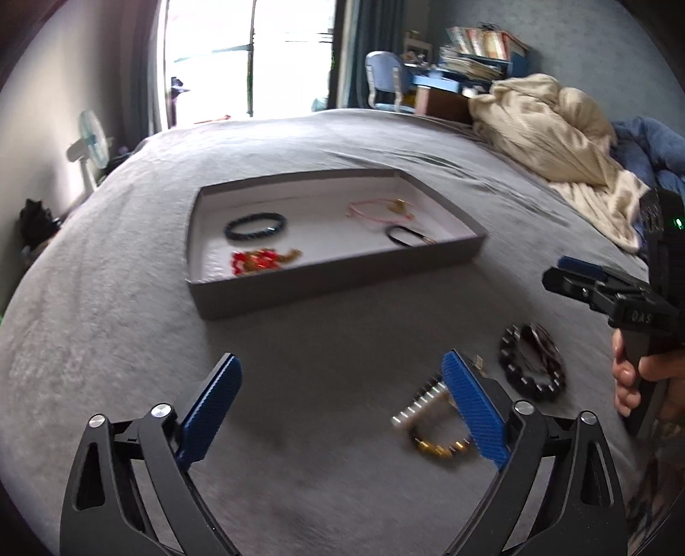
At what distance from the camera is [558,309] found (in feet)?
0.74

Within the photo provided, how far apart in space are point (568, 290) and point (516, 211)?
35.8cm

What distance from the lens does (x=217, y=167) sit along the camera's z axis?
0.42 metres

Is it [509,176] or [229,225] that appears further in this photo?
[509,176]

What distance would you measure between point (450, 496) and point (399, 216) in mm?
308

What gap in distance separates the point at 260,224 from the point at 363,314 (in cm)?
16.4

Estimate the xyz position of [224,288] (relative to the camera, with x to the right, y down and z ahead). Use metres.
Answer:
(-0.078, 0.004, 0.163)

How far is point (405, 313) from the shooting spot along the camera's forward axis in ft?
0.67

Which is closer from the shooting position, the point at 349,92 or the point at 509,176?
the point at 509,176

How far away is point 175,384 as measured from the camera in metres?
0.14

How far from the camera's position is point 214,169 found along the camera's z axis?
16.48 inches

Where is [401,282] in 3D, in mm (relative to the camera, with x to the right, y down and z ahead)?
(52, 0, 231)

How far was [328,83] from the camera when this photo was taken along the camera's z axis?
2.00m

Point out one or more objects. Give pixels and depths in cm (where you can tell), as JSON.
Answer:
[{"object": "black band", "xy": [404, 236]}, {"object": "pink cord", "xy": [376, 211]}, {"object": "blue bracelet", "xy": [255, 226]}, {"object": "grey tray", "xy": [342, 278], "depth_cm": 20.2}, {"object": "grey bed", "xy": [107, 299]}, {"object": "dark bead bracelet", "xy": [531, 363]}]

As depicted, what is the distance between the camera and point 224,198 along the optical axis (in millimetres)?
298

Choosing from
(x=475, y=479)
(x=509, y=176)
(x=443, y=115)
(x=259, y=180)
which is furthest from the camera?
(x=443, y=115)

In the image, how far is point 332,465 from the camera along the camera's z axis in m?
0.11

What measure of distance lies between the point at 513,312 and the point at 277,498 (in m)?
0.24
